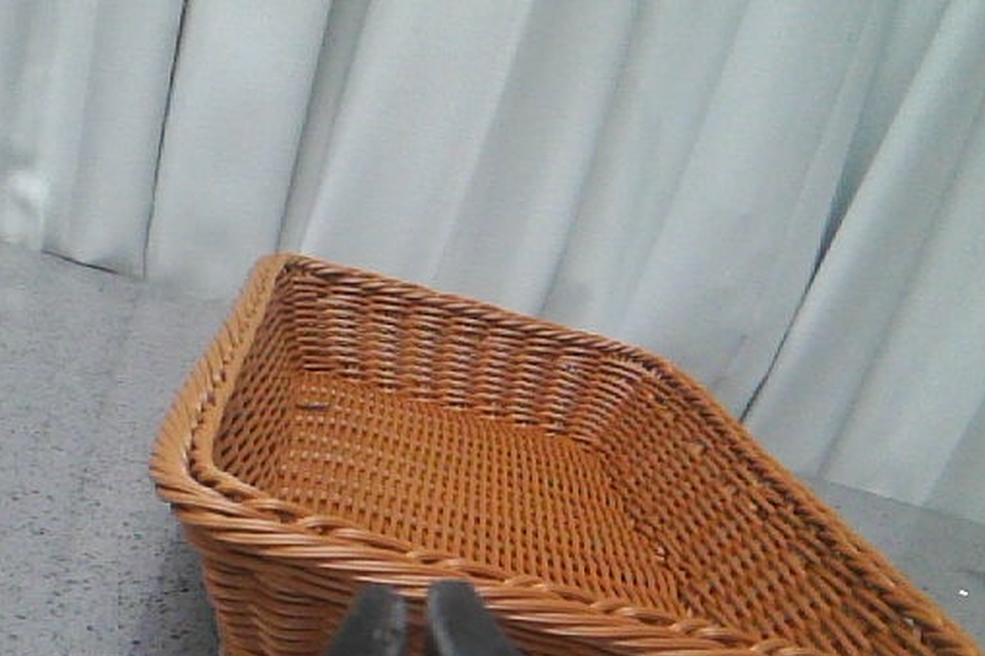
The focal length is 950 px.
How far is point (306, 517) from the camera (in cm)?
21.7
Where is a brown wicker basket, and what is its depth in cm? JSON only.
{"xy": [370, 426], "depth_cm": 45.4}
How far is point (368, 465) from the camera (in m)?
0.410
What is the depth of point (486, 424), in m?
0.517
